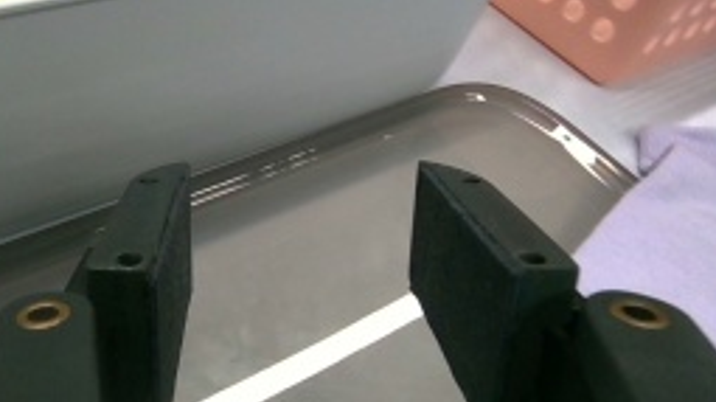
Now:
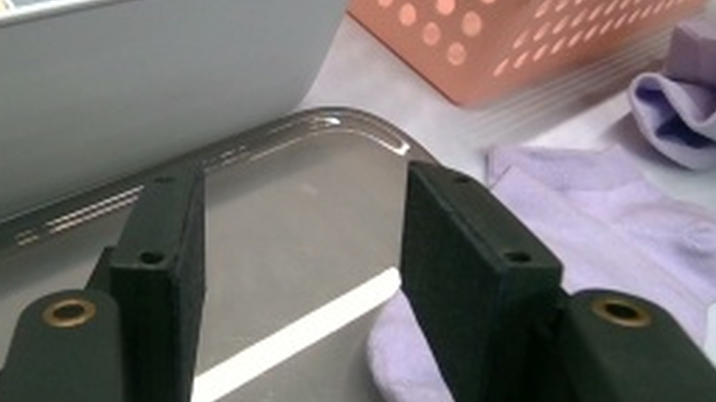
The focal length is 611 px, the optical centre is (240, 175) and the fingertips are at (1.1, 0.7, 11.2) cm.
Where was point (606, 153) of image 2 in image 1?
out of view
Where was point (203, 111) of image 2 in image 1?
[340, 84]
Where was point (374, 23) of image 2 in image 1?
[506, 3]
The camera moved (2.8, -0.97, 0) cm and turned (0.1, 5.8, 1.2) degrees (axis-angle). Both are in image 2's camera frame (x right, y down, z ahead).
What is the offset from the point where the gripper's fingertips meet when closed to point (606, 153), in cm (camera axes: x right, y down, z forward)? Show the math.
In image 1: out of view, so can't triangulate
Estimated depth ≈ 25.1 cm
Right of the camera ≈ 15.2 cm
Down from the camera ≈ -0.9 cm
From the fingertips = (right, down, depth) - fingertips = (15.2, -0.9, 25.1) - (1.1, 0.7, 11.2) = (14.1, -1.6, 13.9) cm
Is that point where the fingertips would close? no
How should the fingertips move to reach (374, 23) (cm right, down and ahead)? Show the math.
In image 1: (506, 3)
Lens distortion: small
With the camera's turn undone = (506, 3) rotated by (-0.1, -5.8, -1.2) degrees = (432, 6)
Disparity in x = 432 - 374 = 58 px
Pixels from centre = 432 - 240 = 192 px
Depth = (focal length × move right - pixels from centre × move ahead) / disparity = (611 × 2.8 - 192 × 0) / 58 = (1710.8 - 0) / 58 = 1710.8 / 58 = 29.5 cm
Right of the camera = (x - centre x) × depth / focal length = (374 - 240) × 29.5 / 611 = 6.5 cm
Down from the camera = (y - centre y) × depth / focal length = (23 - 175) × 29.5 / 611 = -7.3 cm
From the fingertips = (right, down, depth) - fingertips = (6.5, -7.3, 29.5) - (1.1, 0.7, 11.2) = (5.4, -8.0, 18.3) cm
Is that point where the fingertips would close? no
